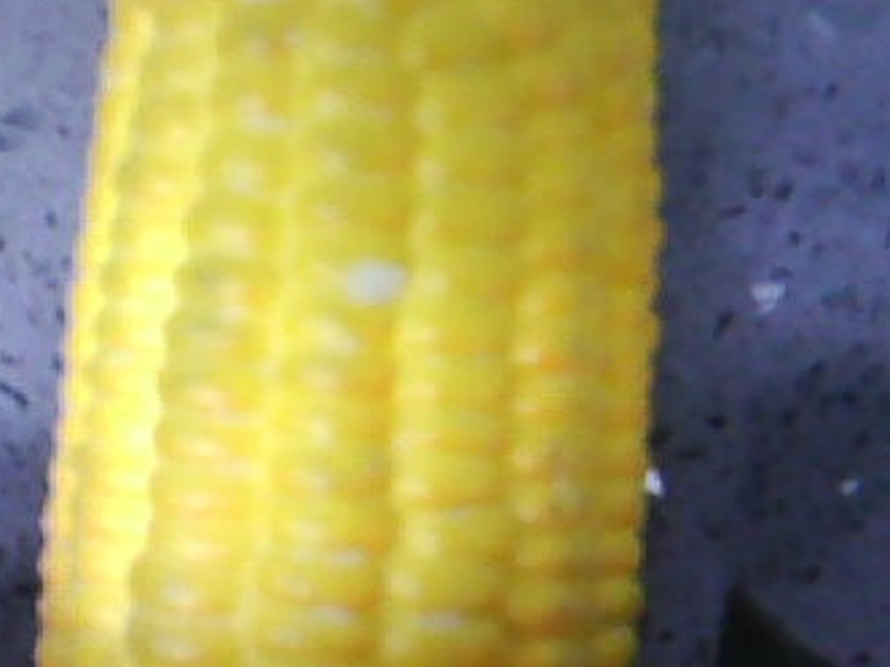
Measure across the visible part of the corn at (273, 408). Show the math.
Actual size: about 4.3 cm
Edge pixels: (65, 396), (645, 431)
Apparent size = sqrt((645 - 65)^2 + (431 - 396)^2) = 581 px
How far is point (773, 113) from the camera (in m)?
0.134
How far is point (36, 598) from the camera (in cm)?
13.3
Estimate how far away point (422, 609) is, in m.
0.086
